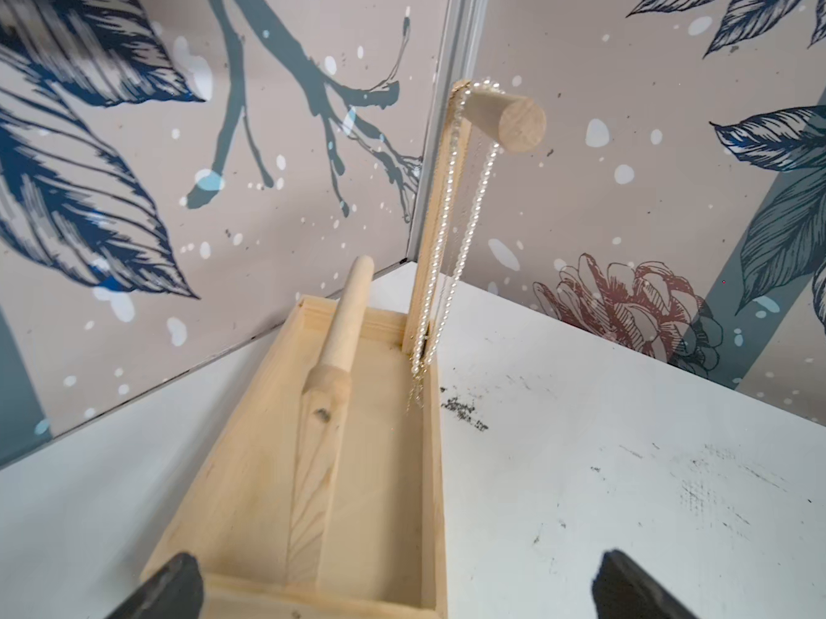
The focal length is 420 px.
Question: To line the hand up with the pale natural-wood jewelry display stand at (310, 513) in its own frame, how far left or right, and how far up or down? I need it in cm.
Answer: 3.8 cm left, 6.1 cm down.

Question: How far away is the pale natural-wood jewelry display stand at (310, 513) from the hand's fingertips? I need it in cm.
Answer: About 9.8 cm.

